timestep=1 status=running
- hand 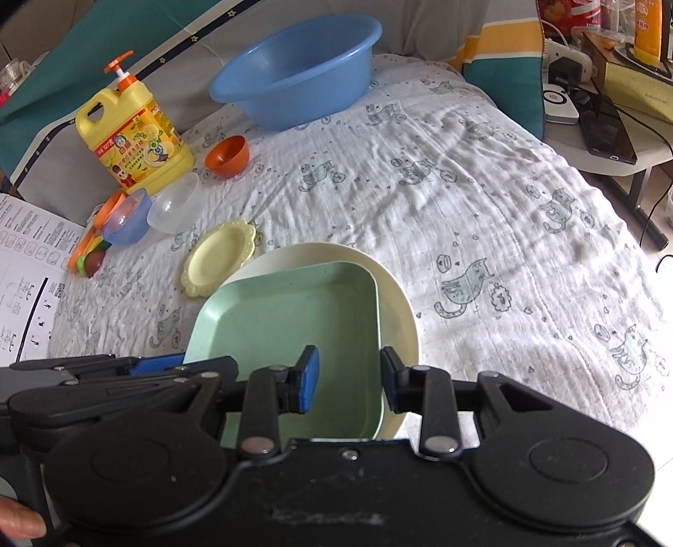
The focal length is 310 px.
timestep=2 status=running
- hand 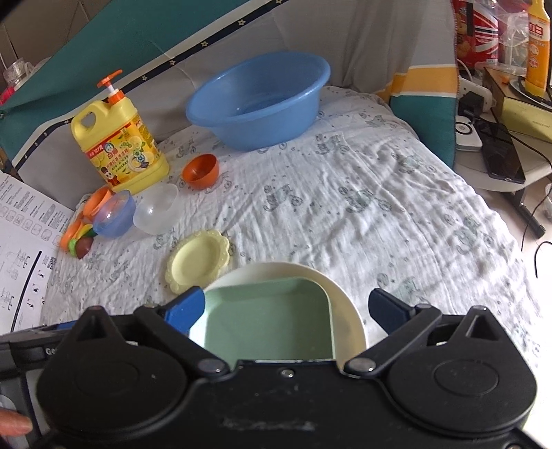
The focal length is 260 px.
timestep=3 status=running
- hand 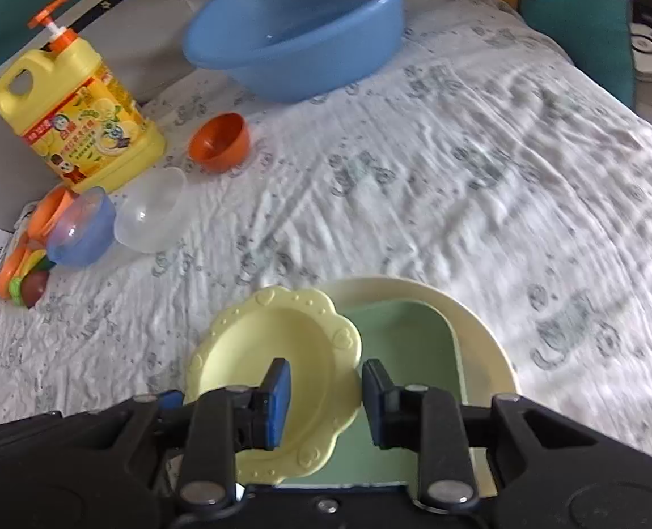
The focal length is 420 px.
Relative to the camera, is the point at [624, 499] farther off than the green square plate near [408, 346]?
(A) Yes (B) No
B

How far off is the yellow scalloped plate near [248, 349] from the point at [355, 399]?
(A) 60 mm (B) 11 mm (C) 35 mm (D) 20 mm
A

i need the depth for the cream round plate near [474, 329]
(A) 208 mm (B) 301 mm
A

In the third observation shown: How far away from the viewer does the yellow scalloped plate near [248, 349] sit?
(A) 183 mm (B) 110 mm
A

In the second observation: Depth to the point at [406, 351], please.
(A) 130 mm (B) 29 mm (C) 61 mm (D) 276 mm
C

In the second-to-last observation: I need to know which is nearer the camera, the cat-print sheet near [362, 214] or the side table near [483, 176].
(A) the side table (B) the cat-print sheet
B

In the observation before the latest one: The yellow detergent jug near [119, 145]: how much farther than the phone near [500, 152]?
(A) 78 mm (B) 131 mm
A

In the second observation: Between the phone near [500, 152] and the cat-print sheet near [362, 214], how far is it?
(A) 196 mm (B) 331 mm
B

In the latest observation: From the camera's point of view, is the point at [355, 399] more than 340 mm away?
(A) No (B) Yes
A

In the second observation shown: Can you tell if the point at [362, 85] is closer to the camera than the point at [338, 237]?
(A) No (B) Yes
A

